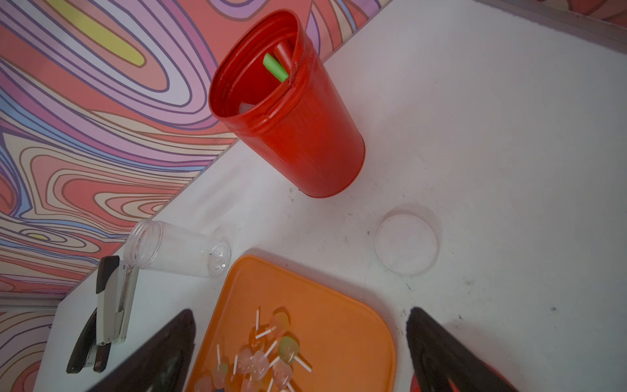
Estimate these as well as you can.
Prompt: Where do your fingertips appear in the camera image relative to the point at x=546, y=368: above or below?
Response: above

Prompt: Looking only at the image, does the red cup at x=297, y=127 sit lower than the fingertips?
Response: nope

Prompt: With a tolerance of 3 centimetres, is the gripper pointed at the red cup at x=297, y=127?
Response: nope

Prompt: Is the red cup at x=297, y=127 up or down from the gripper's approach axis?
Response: up

